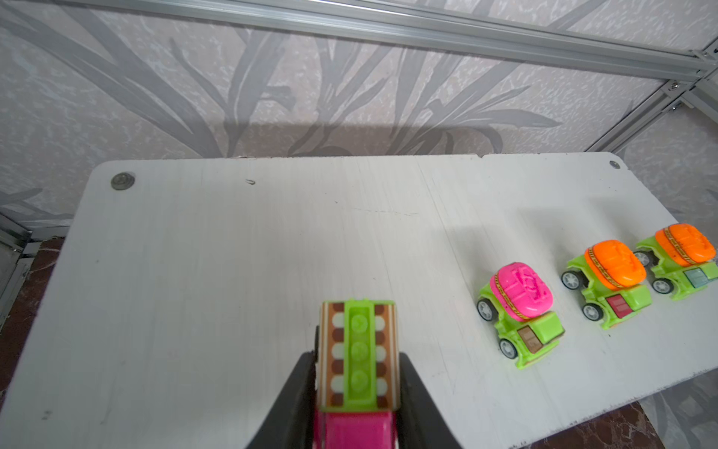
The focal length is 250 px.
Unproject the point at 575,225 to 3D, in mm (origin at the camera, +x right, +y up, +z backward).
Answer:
(195, -1, -228)

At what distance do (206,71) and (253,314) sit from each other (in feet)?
1.07

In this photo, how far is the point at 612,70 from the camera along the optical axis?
393mm

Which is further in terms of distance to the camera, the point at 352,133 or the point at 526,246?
the point at 352,133

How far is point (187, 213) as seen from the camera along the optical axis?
0.536 feet

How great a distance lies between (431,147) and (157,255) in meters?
0.48

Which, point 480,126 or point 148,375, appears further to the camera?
point 480,126

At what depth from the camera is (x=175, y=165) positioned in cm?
17.9

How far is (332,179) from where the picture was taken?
0.20 metres

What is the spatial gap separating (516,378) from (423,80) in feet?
1.25

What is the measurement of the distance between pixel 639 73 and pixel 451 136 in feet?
1.02

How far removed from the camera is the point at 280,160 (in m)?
0.20

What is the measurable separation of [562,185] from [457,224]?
139 mm

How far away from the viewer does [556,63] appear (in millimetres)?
376

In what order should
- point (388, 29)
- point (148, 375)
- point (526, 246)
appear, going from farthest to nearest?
point (388, 29) > point (526, 246) > point (148, 375)

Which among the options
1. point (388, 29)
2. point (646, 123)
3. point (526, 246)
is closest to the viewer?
point (526, 246)

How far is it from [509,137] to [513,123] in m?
0.04

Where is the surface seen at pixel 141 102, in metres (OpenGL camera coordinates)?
(-0.295, 0.154, -0.341)

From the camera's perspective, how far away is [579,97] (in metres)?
0.48

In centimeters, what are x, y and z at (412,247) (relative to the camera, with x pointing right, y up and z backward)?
(3.9, -1.5, -18.4)

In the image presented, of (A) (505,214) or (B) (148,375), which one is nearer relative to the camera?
(B) (148,375)

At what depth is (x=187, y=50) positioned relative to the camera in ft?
0.99

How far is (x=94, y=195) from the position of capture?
15.7cm
